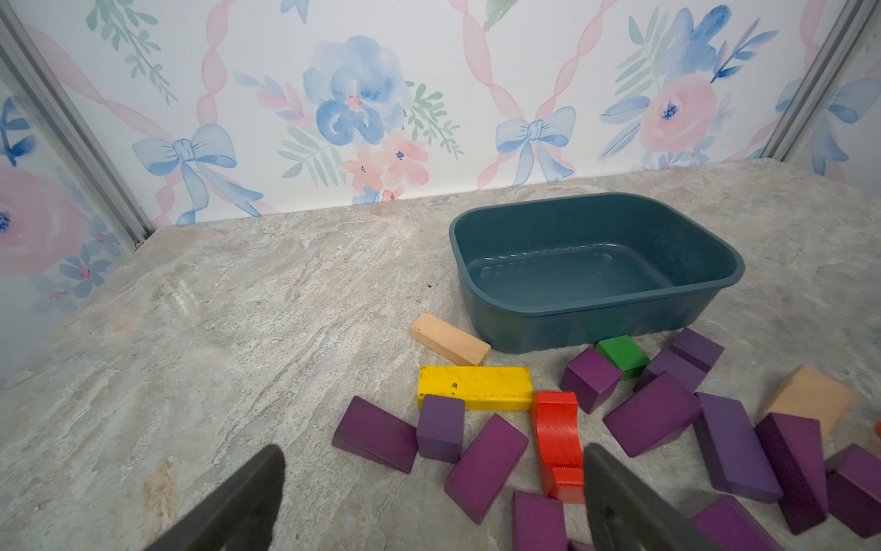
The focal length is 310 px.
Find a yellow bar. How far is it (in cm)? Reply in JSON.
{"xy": [474, 388], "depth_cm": 24.2}
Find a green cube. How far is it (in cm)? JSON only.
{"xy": [622, 356], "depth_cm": 25.5}
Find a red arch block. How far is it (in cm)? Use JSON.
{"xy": [555, 430], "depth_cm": 21.4}
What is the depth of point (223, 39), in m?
0.408
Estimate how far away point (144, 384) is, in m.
0.277
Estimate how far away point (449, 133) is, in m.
0.517
